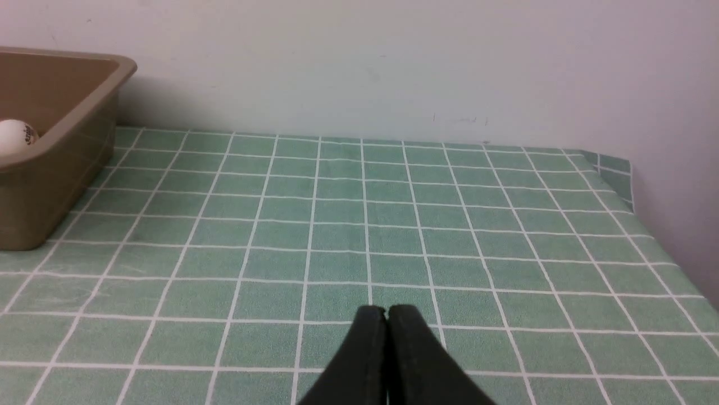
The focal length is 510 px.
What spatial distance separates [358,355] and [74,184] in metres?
0.423

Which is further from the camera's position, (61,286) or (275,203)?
(275,203)

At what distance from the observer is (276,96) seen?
57.3 cm

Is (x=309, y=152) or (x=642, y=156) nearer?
(x=309, y=152)

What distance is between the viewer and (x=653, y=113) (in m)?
0.602

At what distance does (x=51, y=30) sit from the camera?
51.9cm

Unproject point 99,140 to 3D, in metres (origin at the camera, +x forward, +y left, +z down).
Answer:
(0.467, 0.247, -0.065)

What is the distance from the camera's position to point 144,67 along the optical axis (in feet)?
1.801

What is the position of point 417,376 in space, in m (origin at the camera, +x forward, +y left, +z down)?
(0.084, -0.008, 0.027)

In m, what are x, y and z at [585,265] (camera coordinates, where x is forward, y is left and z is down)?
(0.431, -0.181, 0.046)

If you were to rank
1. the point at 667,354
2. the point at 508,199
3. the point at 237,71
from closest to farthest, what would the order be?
1. the point at 667,354
2. the point at 508,199
3. the point at 237,71

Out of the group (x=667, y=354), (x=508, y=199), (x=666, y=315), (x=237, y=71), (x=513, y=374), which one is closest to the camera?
(x=513, y=374)

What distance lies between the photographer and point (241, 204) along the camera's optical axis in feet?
1.533

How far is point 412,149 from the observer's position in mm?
591

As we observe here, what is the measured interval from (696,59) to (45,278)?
663mm

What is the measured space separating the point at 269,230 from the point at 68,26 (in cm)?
31.0

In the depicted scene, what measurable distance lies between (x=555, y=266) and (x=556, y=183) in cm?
15.3

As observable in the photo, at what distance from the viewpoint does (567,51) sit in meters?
0.558

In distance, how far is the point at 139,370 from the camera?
0.306 meters

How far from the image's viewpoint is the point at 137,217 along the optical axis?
17.18 inches

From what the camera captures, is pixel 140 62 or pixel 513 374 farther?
pixel 140 62

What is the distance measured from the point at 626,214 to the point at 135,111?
0.535 m

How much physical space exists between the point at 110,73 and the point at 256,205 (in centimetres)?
19.4
